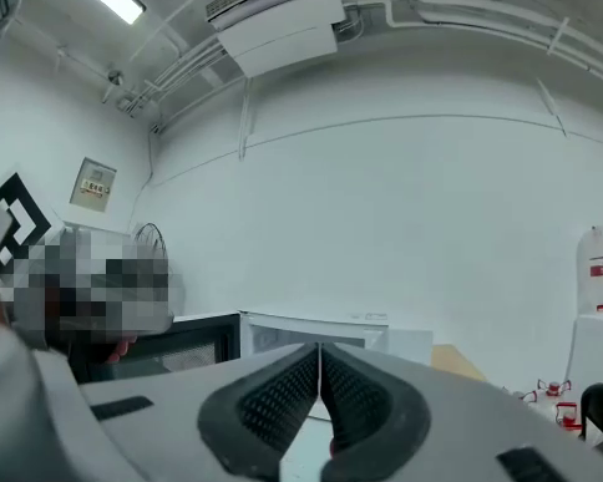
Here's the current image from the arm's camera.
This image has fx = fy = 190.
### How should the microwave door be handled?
Swing it gently on its hinge and avoid pushing down on it while it's open.

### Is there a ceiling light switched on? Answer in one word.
Yes

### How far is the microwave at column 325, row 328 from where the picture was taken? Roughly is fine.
35 cm

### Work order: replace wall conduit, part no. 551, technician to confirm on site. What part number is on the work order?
Part no. 551

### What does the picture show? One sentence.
A gripper's dark, textured fingers point toward a white microwave with its door open, in a white-walled room with pipes along the ceiling.

